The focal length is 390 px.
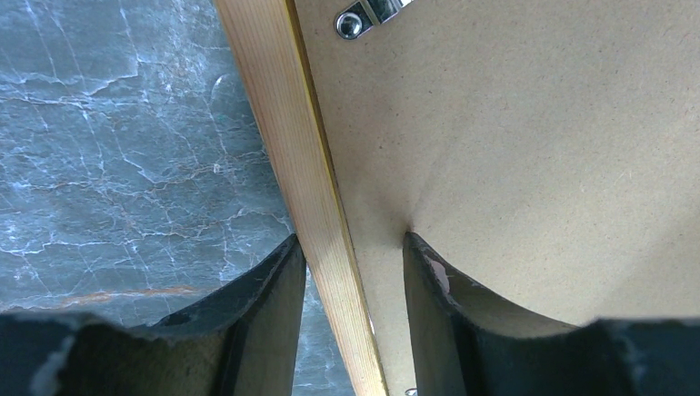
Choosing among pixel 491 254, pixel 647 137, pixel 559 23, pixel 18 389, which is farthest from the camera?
pixel 491 254

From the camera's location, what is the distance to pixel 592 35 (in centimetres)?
11.5

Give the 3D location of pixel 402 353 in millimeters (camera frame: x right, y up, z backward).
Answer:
(29, -86, -216)

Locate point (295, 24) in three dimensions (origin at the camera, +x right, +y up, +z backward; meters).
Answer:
(-0.015, 0.047, -0.107)

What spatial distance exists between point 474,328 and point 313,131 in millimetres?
80

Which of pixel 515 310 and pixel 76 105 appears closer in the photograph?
pixel 515 310

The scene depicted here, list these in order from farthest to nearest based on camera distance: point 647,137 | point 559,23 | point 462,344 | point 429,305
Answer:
point 647,137, point 559,23, point 429,305, point 462,344

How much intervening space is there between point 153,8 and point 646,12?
0.457ft

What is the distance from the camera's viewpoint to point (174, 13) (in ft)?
0.34

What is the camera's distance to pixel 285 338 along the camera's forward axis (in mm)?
103

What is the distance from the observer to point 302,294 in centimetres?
13.9

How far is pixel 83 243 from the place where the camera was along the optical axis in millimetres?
146

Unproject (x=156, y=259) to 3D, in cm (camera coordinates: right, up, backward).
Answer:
(-7.5, -2.4, -15.5)

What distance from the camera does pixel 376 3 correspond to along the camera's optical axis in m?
0.10

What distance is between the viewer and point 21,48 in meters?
0.10

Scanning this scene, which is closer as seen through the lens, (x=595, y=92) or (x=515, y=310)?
(x=515, y=310)

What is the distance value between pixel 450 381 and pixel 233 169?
0.313 ft

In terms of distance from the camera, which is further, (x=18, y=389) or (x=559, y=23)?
(x=559, y=23)

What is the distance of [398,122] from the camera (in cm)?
12.9

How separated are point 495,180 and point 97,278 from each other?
160mm

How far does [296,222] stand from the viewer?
14.4 cm

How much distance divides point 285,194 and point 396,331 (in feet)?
0.35

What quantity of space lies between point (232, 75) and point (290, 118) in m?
0.02
